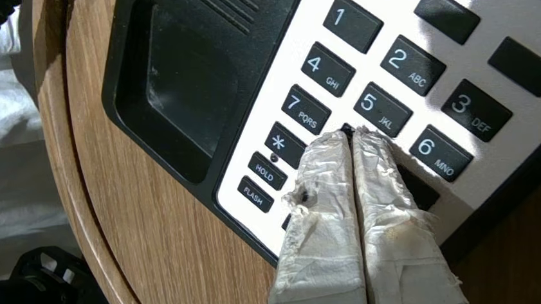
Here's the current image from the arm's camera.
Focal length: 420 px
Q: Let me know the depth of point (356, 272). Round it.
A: 7 cm.
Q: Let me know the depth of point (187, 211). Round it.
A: 22 cm.
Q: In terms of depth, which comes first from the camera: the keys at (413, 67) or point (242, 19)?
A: The keys at (413, 67).
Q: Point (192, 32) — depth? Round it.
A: 15 cm.
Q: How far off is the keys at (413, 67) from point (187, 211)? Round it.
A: 15 cm.
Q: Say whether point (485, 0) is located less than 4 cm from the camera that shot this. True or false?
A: False.
